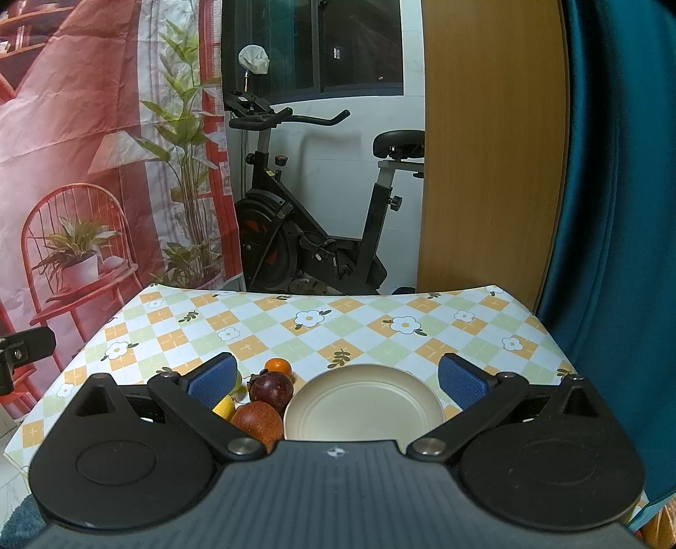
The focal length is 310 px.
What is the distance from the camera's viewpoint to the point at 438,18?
1.580 ft

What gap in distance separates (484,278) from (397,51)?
1095 millimetres

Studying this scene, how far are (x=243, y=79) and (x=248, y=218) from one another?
88.1 centimetres

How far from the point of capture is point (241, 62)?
1403 mm

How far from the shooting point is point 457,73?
526 mm

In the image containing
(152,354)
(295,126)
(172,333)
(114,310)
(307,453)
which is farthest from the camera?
(295,126)

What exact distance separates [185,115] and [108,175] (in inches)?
15.01

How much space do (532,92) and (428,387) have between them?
590 mm

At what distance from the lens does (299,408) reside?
388mm

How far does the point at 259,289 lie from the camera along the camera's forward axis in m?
1.565

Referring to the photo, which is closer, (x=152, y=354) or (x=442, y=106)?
(x=152, y=354)

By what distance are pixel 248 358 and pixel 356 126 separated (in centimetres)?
116.5

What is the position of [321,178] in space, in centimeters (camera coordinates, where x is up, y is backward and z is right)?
(49.3, -149.7, -7.5)

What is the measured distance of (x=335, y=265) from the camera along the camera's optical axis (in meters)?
1.214

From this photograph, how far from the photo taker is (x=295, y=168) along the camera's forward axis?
155.2 cm

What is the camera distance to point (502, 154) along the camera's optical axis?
0.554m

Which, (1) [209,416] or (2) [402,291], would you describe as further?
(2) [402,291]

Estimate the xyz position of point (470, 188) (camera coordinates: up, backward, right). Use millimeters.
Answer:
(194, -623, 290)

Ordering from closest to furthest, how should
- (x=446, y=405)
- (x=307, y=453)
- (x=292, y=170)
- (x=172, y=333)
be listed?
1. (x=307, y=453)
2. (x=446, y=405)
3. (x=172, y=333)
4. (x=292, y=170)

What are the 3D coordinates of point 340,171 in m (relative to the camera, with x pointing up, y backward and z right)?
(0.504, -1.433, 0.017)

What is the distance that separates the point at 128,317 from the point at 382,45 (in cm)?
144.2

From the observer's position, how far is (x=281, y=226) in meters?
1.335
